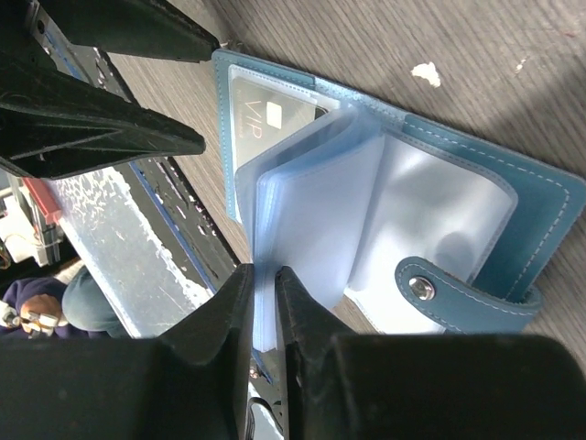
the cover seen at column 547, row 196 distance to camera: 0.119 m
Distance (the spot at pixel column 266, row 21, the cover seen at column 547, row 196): 0.125 m
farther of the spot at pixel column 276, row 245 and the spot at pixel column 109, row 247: the spot at pixel column 109, row 247
